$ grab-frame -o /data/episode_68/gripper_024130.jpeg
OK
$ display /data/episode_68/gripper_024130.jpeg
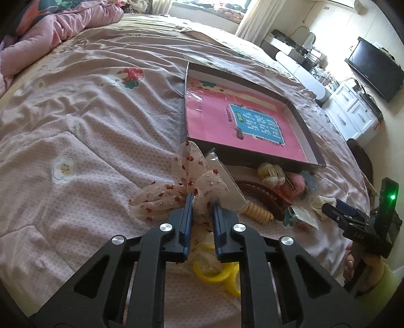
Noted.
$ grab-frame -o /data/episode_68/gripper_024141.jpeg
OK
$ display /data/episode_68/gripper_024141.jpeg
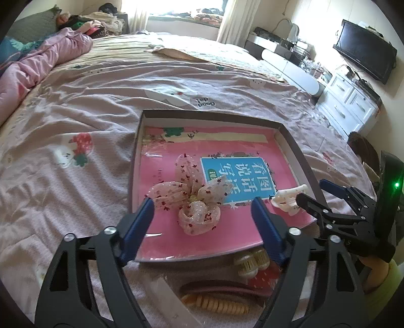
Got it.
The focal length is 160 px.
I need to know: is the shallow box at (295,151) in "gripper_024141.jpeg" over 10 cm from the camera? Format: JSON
{"value": true}
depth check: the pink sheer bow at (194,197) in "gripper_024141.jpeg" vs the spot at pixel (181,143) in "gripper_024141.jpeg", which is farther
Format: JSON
{"value": "spot at pixel (181,143) in \"gripper_024141.jpeg\""}
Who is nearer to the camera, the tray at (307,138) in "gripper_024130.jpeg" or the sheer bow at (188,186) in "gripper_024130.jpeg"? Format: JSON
{"value": "sheer bow"}
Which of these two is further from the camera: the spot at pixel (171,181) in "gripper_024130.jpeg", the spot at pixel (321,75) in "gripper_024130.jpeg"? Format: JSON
{"value": "spot at pixel (321,75) in \"gripper_024130.jpeg\""}
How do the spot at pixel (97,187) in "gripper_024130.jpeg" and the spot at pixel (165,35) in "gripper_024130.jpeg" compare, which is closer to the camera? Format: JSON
{"value": "spot at pixel (97,187) in \"gripper_024130.jpeg\""}
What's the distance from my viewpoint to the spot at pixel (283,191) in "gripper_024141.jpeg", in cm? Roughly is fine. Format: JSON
{"value_cm": 21}
